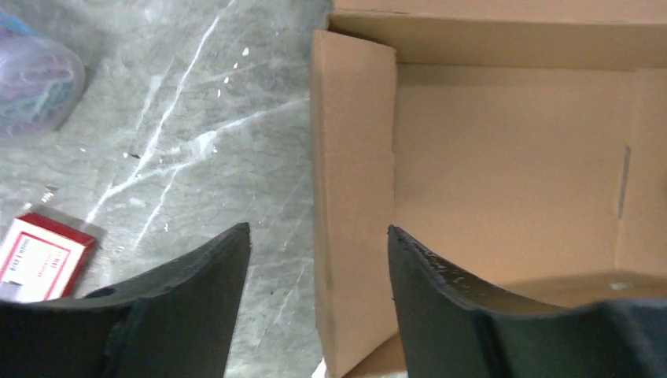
If you guide a person sharing the camera's view toward the small red-and-white box at <45, 250> by clock directions, with 12 straight ahead, is it closer to 9 o'clock or 3 o'clock?
Answer:
9 o'clock
Which half of the photo should I crop off to remove the part of the small red-and-white box at <45, 250>, right or left?
Answer:
left
If this photo were mirrored left to right, would the part of the plain brown corrugated cardboard box at <489, 100> end up on the right half?
Answer:
no
